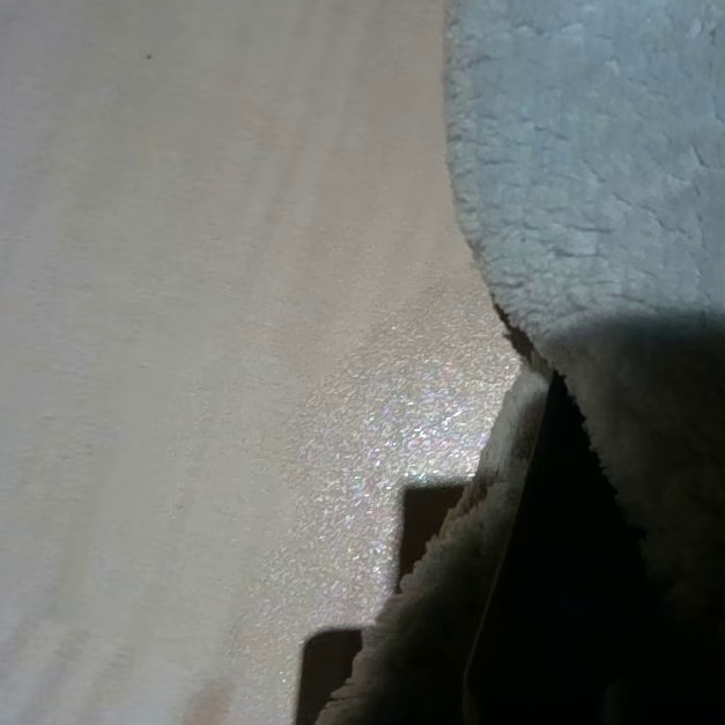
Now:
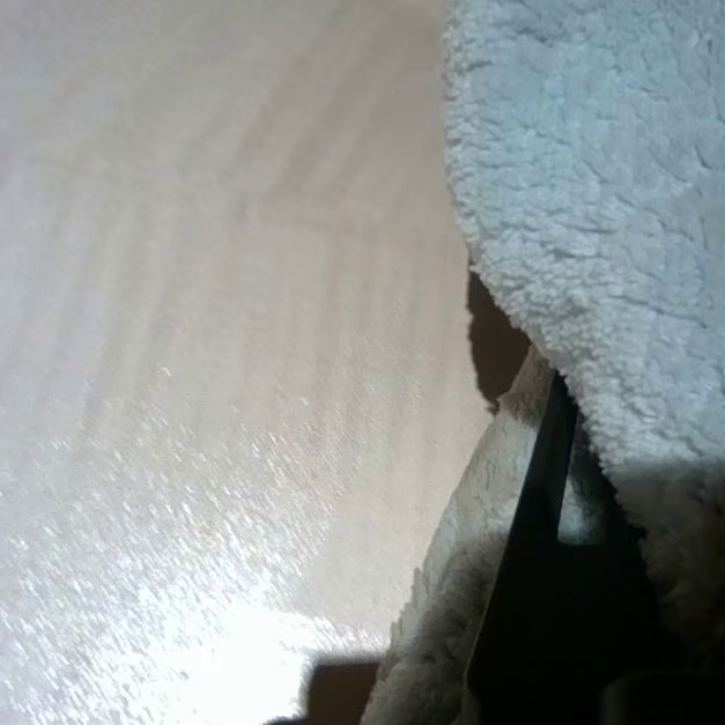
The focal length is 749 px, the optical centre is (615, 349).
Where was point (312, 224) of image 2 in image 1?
out of view
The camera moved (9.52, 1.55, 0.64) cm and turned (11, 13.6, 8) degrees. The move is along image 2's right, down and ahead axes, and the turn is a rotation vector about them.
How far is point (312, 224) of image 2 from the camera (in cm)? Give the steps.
Same point in image 1: out of view, so can't triangulate
Estimated depth ≈ 14.9 cm
